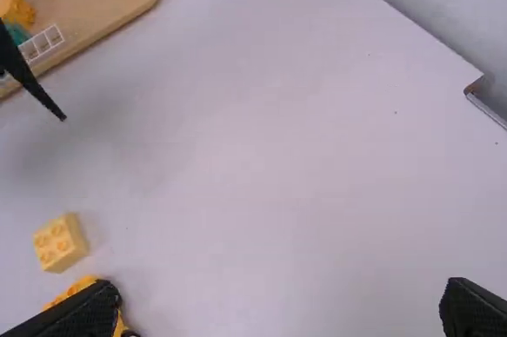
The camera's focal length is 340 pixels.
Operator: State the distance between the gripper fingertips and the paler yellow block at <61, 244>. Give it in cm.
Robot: The distance separating the paler yellow block at <61, 244> from the fingertips is 26.9cm.
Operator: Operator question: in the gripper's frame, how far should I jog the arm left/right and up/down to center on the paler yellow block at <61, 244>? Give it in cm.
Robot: To line the gripper up with the paler yellow block at <61, 244> in its own frame, it should move 18.7cm to the left and 10.7cm down.
